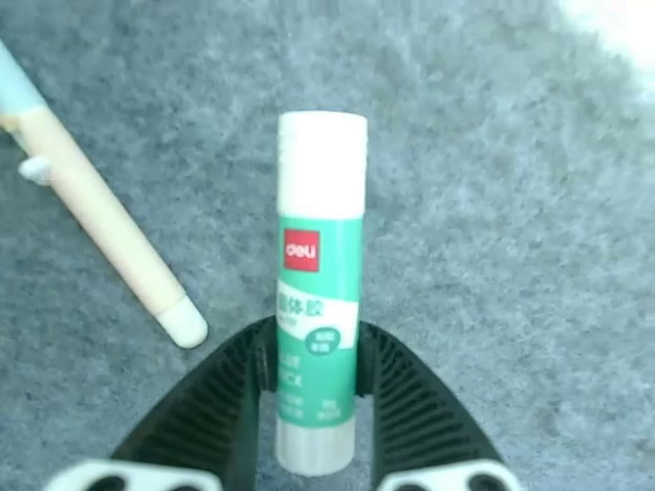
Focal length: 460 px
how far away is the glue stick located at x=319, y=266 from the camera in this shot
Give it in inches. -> Roughly 4.2 inches from the viewpoint.
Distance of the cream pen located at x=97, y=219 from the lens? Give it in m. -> The camera is 0.127 metres from the cream pen located at x=97, y=219.
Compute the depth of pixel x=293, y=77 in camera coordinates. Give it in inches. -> The camera is 5.0 inches from pixel x=293, y=77.
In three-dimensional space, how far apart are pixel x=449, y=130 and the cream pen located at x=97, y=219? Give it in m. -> Around 0.101 metres.
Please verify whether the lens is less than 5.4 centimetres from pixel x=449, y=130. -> no
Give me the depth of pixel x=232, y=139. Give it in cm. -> It's 13.5 centimetres away.
